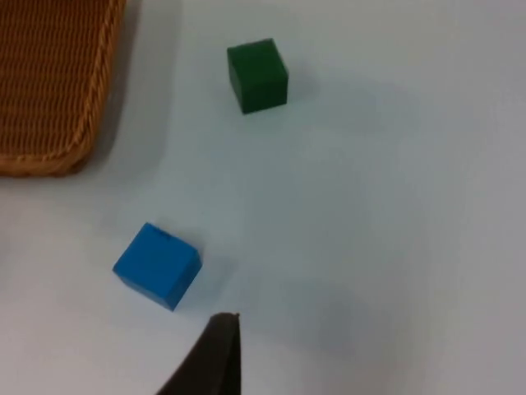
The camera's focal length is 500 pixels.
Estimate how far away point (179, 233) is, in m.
0.46
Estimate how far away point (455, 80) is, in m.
0.54
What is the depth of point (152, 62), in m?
0.55
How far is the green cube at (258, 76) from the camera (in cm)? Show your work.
Actual size ≈ 6.6 cm
Opposite edges: (250, 43), (267, 109)
Size in the image = √((267 - 250)² + (109 - 43)²) = 68 px
Depth = focal length · actual size / size in the image = 500 · 6.6 / 68 = 48.5 cm
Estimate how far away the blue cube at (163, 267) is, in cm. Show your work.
Actual size ≈ 6.1 cm
Opposite edges: (129, 245), (190, 284)
Size in the image = √((190 - 129)² + (284 - 245)²) = 72 px
Depth = focal length · actual size / size in the image = 500 · 6.1 / 72 = 42.4 cm
